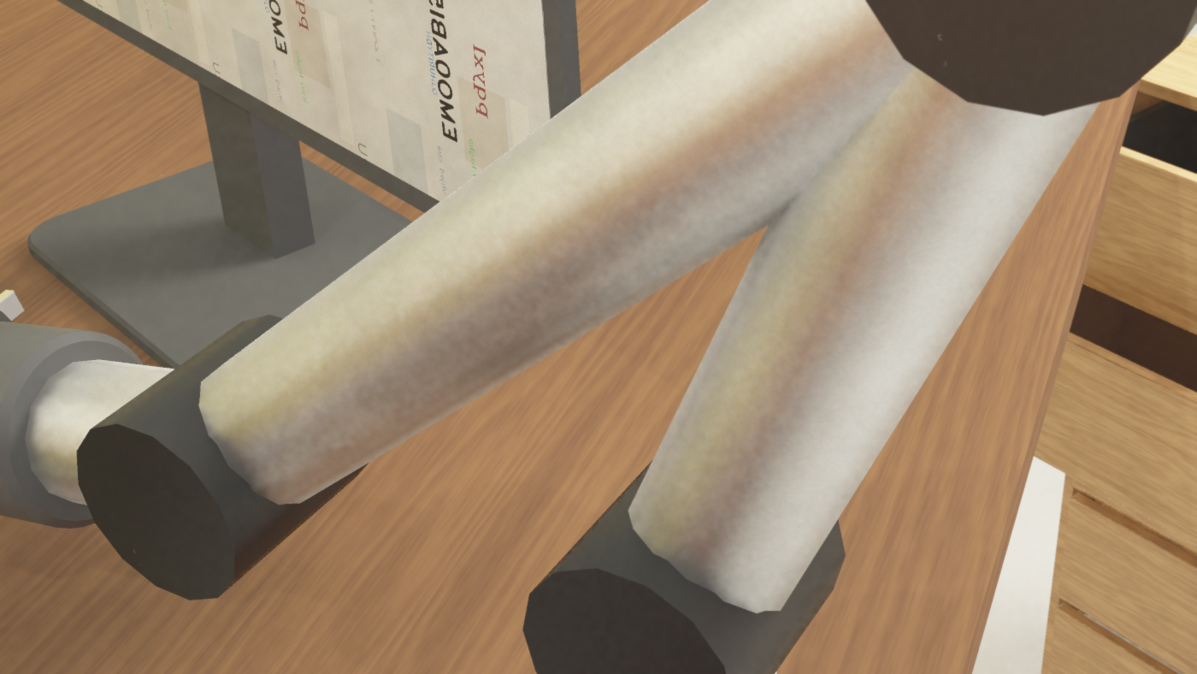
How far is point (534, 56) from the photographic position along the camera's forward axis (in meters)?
0.61

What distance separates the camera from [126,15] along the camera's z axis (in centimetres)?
90.1

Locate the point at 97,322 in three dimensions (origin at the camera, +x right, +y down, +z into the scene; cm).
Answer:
(-26.0, -0.7, 86.5)

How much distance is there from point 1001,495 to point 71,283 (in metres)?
0.50

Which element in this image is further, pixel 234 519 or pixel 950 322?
pixel 234 519

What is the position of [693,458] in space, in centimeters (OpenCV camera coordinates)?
(2.3, 2.9, 39.9)

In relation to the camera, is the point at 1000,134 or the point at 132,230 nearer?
the point at 1000,134

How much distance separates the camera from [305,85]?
76.4cm

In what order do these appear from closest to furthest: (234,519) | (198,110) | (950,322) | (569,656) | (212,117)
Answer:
(950,322) < (569,656) < (234,519) < (212,117) < (198,110)

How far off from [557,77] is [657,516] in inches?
9.28

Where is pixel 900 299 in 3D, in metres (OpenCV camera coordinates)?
(0.063, -0.008, 0.346)

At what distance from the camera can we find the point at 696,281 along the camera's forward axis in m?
0.87

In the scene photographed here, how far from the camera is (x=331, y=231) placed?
91.7 cm

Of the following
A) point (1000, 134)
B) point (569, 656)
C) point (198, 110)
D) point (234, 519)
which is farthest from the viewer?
point (198, 110)

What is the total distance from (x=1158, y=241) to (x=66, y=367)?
959 mm

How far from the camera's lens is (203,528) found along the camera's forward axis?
48.8 centimetres

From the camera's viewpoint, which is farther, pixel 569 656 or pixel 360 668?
pixel 360 668

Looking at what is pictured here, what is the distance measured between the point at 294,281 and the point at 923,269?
0.58 metres

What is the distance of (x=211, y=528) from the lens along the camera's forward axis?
1.593 ft

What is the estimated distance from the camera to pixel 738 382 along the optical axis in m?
0.38

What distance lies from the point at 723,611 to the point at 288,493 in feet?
0.48

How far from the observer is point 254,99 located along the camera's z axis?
2.673ft

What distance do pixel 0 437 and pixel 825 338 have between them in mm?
303
